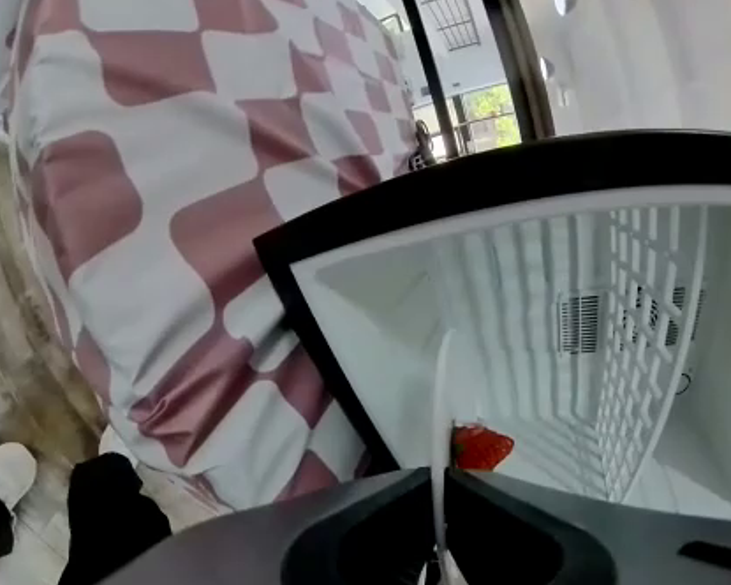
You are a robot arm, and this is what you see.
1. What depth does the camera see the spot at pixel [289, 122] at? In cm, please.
23
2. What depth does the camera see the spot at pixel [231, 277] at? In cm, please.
17
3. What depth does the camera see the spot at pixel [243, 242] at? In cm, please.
18
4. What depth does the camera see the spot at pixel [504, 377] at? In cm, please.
34
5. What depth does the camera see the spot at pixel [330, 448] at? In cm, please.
20
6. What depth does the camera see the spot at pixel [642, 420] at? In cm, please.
12
